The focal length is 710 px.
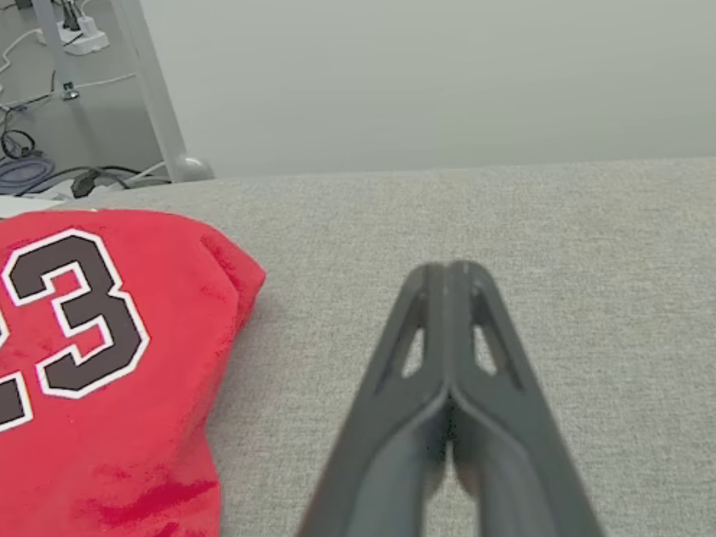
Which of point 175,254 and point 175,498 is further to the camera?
point 175,254

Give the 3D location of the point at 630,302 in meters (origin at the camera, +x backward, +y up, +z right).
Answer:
(-0.318, -0.016, 0.126)

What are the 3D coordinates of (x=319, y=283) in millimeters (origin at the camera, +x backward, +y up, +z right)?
(-366, -7, -19)

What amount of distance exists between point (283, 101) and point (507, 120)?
22.1 cm

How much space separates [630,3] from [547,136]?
5.66 inches

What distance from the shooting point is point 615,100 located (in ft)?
2.076

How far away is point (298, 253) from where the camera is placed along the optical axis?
0.392 meters

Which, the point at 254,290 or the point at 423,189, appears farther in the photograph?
the point at 423,189

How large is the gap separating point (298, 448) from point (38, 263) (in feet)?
0.462

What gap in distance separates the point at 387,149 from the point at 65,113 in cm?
107.3

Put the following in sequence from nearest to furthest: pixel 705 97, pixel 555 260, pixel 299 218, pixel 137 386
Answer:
pixel 137 386
pixel 555 260
pixel 299 218
pixel 705 97

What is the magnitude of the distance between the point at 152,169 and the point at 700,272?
103.5 centimetres

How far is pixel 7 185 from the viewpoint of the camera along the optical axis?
1277 mm

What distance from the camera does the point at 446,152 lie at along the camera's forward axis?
2.306 feet

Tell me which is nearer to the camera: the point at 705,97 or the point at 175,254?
the point at 175,254

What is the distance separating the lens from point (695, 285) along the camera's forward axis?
0.321 metres

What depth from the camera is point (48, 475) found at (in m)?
0.251

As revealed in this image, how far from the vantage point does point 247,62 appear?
0.681 meters

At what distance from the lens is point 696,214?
37.1cm

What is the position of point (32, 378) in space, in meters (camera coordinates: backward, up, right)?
(-0.292, -0.043, -0.128)

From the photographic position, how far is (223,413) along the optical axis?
30.5 centimetres

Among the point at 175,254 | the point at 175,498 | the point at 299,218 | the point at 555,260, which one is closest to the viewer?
the point at 175,498

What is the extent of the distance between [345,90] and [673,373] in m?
0.474
